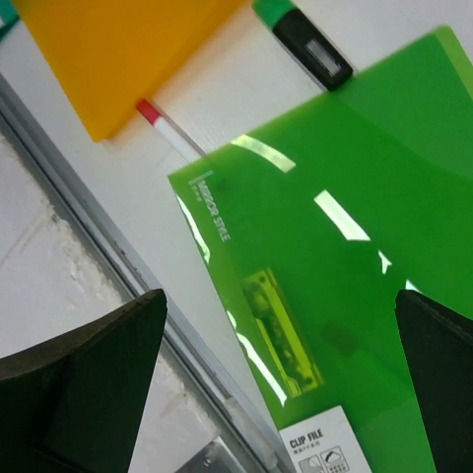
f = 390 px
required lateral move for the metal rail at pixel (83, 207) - left
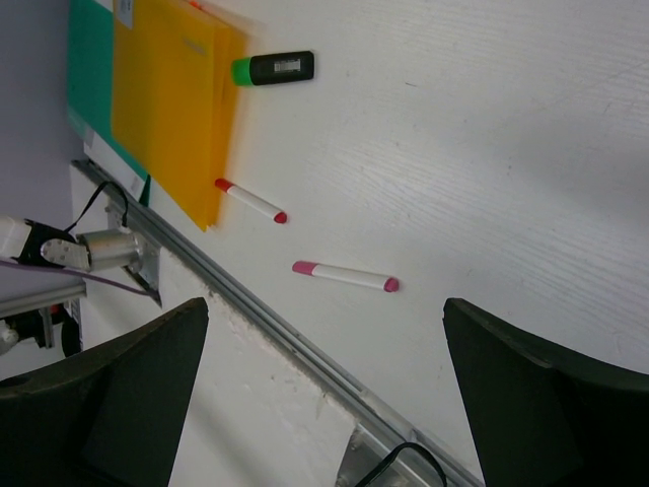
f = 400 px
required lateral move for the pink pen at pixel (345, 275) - right
